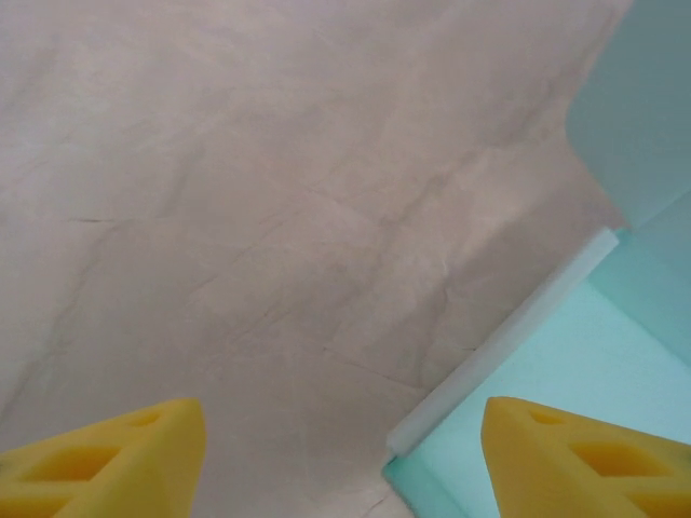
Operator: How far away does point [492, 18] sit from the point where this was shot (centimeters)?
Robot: approx. 21.5 centimetres
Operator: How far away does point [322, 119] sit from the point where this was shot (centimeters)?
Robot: approx. 21.5 centimetres
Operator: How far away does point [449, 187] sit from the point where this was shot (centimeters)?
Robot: approx. 19.3 centimetres
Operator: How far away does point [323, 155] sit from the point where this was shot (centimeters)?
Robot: approx. 20.9 centimetres
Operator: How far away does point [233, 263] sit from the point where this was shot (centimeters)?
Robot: approx. 20.1 centimetres
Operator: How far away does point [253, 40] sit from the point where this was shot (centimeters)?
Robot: approx. 23.8 centimetres
